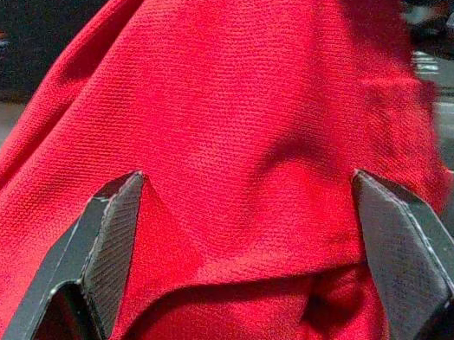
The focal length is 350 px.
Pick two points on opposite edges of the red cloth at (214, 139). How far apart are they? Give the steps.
Physical size ≈ 14.4 cm
Edge pixels: (8, 139), (435, 139)
Apparent size = 435 - 8 = 427 px
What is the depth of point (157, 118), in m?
0.110
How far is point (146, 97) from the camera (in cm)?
11.0
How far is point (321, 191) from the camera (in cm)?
9.9
